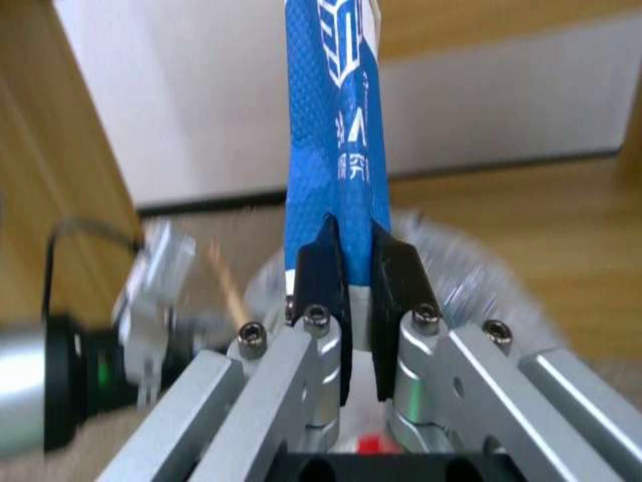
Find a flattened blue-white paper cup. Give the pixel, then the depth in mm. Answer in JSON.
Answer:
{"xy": [338, 134], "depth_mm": 140}

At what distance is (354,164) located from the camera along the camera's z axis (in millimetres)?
136

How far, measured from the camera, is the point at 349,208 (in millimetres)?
134
